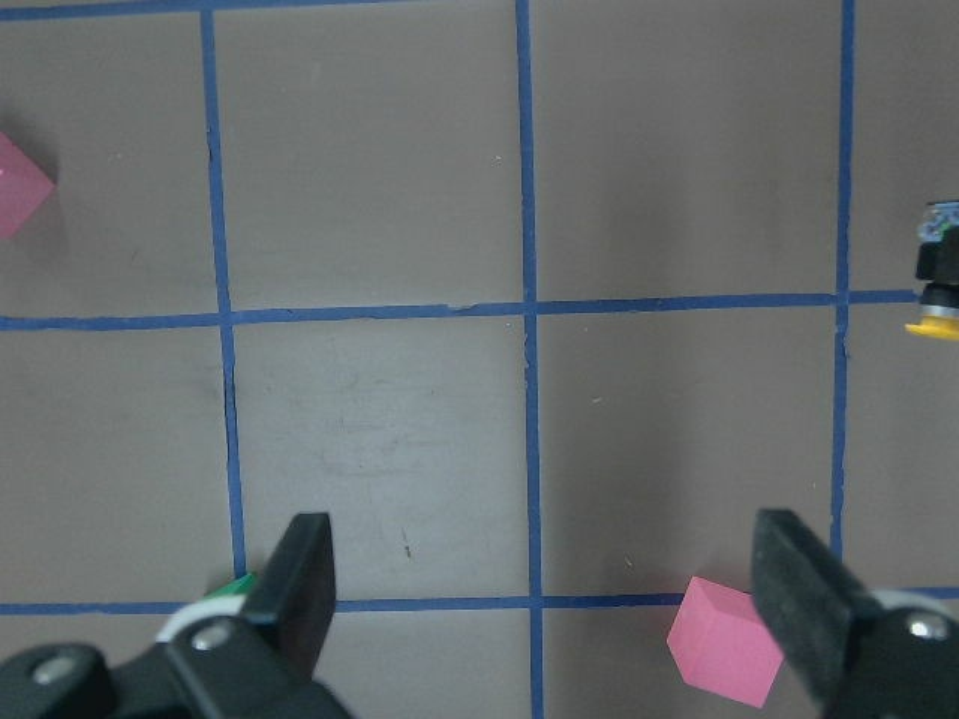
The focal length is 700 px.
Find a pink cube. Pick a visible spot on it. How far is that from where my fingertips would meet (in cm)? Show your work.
Where the fingertips would meet: pixel (541, 527), depth ≈ 15.9 cm
Pink cube: pixel (727, 655), depth ≈ 50.2 cm
Forward = object depth - fingertip depth = 50.2 - 15.9 = 34.3 cm
Right of the fingertips ≈ 15.8 cm
Down from the fingertips ≈ 17.5 cm
Distance = √(forward² + right² + down²) = √(34.3² + 15.8² + 17.5²) = 41.6 cm
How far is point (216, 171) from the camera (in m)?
0.53
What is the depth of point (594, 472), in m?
0.55
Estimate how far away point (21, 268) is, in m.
0.54
